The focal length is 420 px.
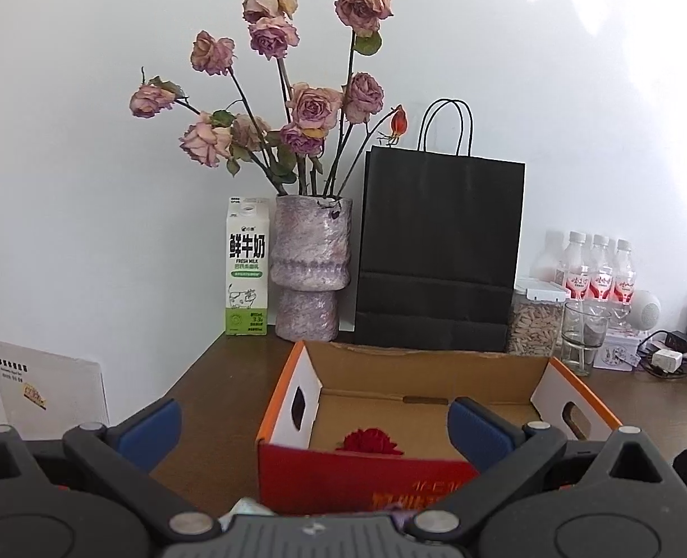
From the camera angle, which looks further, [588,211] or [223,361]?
[588,211]

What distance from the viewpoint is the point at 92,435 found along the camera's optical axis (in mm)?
83

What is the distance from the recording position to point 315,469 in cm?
28.2

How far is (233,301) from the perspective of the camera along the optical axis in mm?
689

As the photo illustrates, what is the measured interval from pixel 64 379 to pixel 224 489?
0.801 meters

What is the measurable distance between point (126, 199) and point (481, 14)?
0.802 meters

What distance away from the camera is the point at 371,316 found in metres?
0.669

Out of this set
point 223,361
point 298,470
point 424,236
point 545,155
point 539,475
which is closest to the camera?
point 539,475

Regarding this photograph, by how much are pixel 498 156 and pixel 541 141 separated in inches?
3.93

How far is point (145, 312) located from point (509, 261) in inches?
27.99

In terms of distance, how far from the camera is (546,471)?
8.0 centimetres

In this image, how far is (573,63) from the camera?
0.668 metres

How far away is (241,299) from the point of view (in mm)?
691

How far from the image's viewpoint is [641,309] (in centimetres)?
69.1

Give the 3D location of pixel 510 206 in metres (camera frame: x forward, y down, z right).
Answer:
(0.618, -0.115, 0.263)

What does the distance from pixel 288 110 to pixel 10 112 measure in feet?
2.582

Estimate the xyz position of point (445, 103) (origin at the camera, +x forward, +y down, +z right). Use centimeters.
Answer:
(65.7, -30.0, 17.7)

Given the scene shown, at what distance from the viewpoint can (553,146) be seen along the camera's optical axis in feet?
2.313

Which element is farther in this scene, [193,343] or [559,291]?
[193,343]

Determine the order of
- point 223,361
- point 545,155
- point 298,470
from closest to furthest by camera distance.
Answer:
point 298,470 < point 223,361 < point 545,155

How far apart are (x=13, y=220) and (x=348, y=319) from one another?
0.851 meters

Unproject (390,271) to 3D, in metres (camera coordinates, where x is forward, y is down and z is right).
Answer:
(0.659, -0.012, 0.075)

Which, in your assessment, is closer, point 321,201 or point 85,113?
point 321,201
